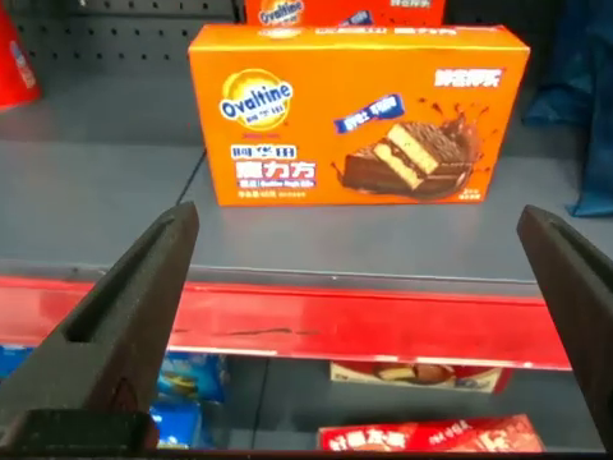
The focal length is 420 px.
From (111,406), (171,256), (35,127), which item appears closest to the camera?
(111,406)

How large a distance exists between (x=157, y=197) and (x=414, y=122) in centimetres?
17.7

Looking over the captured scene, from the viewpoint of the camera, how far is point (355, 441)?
1.524ft

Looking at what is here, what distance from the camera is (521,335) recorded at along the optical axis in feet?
0.718

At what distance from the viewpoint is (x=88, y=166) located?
12.76 inches

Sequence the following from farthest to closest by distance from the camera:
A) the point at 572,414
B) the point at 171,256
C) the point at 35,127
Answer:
the point at 572,414, the point at 35,127, the point at 171,256

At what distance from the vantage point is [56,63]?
1.581 ft

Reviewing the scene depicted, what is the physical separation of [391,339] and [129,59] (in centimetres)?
42.7

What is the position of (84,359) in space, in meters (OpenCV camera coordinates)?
(-0.038, 0.022, 0.073)

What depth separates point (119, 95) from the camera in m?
0.423

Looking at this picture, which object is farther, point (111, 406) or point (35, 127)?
point (35, 127)

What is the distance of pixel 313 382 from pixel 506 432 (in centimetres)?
27.6

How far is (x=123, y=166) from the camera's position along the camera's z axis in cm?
32.3

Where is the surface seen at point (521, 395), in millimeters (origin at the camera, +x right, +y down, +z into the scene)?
(319, 245, 595)

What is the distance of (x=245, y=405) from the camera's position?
2.004 ft

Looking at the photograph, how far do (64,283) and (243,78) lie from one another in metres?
0.153

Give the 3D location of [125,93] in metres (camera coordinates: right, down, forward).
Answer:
(-0.180, -0.136, 0.426)

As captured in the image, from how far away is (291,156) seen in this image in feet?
0.840

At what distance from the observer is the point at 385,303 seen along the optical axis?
223 mm

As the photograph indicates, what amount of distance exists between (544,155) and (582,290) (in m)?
0.271

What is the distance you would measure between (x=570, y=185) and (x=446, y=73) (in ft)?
0.459

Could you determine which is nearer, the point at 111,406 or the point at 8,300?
the point at 111,406

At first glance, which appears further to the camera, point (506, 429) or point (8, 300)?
point (506, 429)
